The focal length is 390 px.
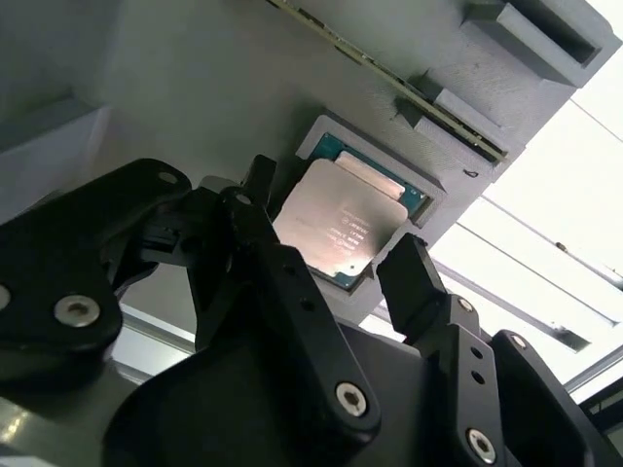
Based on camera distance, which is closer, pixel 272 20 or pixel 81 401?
pixel 81 401

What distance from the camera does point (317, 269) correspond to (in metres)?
0.163

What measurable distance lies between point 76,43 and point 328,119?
0.092 metres

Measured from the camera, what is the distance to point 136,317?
205mm

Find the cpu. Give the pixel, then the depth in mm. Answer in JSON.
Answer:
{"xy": [335, 229], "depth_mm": 150}

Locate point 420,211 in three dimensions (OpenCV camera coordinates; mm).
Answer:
(43, -8, 149)

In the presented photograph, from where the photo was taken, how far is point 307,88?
0.139 m

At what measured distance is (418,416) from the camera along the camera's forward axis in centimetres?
7.4

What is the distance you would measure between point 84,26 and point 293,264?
4.48 inches

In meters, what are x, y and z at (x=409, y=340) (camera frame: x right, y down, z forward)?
(0.030, 0.033, 0.117)

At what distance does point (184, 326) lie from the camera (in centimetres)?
20.0

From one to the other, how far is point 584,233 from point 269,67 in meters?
0.157

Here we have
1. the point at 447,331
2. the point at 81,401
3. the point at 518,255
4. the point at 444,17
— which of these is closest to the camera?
the point at 81,401

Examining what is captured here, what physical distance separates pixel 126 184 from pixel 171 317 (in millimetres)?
119

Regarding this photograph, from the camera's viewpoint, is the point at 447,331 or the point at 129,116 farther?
the point at 129,116

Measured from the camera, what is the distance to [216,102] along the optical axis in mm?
142

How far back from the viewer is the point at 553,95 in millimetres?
137

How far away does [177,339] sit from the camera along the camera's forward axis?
0.213 meters
